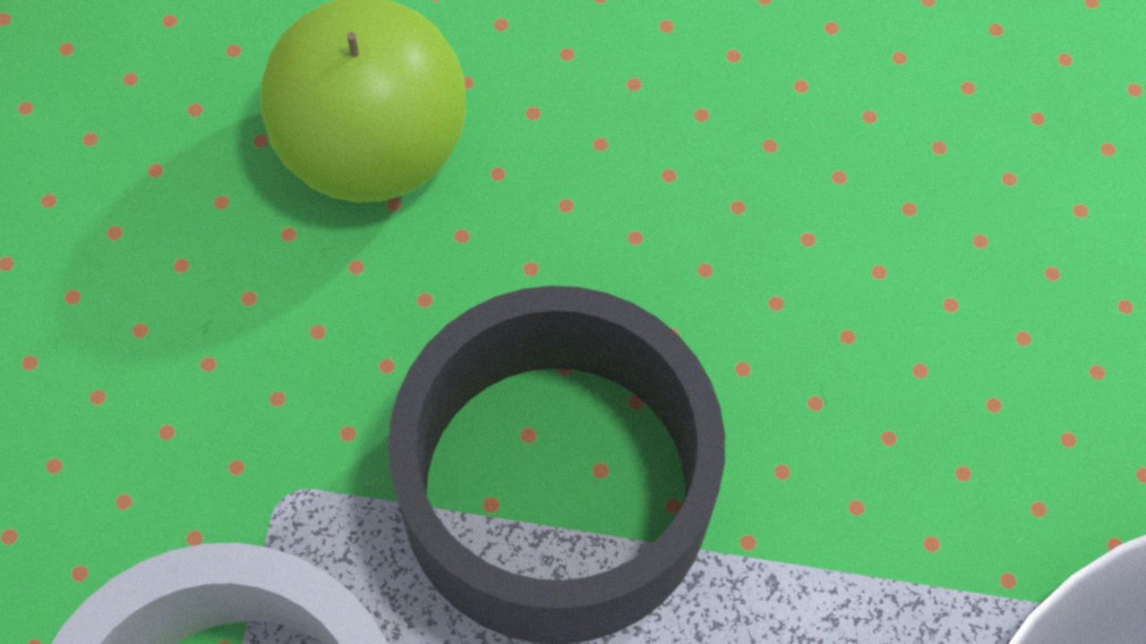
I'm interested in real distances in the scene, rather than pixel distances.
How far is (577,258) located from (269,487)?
11.6 centimetres

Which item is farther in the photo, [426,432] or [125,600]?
[426,432]

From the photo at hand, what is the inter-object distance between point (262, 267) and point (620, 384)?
116 mm

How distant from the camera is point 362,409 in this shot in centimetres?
55.1

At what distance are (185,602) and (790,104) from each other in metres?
0.245

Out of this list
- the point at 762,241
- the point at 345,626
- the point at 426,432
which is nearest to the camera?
the point at 345,626

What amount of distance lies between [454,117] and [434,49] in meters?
0.021

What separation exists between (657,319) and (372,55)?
113 millimetres

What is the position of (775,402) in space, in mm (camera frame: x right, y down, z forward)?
(61, 24, 554)

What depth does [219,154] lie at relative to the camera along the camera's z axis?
0.581 meters

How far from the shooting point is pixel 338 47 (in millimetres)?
531

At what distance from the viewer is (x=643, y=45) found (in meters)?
0.597

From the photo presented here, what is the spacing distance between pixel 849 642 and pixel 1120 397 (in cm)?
11.4

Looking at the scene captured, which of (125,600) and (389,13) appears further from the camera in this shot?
(389,13)

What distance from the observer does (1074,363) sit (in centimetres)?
55.9

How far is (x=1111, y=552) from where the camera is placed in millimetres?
518

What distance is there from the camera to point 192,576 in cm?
48.3

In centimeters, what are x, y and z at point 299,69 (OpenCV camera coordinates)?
(-7.9, -7.3, 53.2)

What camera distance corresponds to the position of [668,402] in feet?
1.742

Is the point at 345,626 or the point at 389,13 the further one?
the point at 389,13

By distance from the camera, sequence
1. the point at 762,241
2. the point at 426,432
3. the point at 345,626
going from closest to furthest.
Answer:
the point at 345,626, the point at 426,432, the point at 762,241

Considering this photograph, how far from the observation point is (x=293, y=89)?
20.93 inches

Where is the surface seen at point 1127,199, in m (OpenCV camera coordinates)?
(0.174, -0.039, 0.579)
